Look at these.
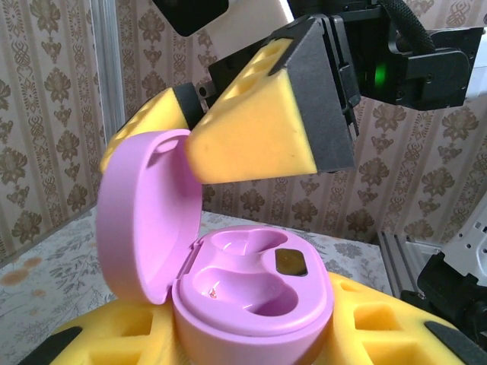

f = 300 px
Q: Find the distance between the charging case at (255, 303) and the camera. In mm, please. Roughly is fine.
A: 74 millimetres
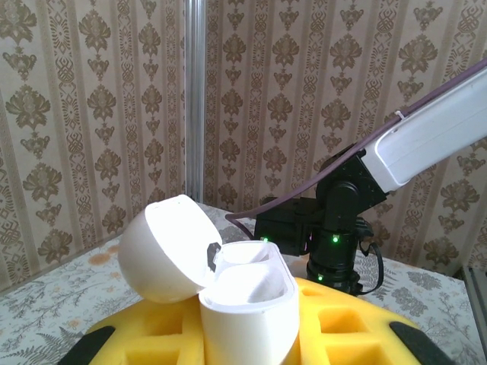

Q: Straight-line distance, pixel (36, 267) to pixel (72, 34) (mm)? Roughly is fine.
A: 442 millimetres
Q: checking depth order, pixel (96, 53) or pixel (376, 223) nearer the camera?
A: Pixel (96, 53)
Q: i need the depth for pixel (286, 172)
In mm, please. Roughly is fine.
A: 790 millimetres
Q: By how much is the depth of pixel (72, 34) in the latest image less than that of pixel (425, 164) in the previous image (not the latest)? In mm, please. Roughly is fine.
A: 127 millimetres
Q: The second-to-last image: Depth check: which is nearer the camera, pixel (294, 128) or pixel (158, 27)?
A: Pixel (294, 128)
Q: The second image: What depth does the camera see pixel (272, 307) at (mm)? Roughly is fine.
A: 54 millimetres
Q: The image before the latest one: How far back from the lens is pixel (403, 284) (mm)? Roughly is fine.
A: 578 millimetres
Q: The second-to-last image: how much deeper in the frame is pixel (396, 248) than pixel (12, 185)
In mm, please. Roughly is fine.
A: 120 millimetres
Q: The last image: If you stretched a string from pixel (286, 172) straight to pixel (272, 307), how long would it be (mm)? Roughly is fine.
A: 745 millimetres
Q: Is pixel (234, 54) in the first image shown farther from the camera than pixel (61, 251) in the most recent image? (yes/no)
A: No
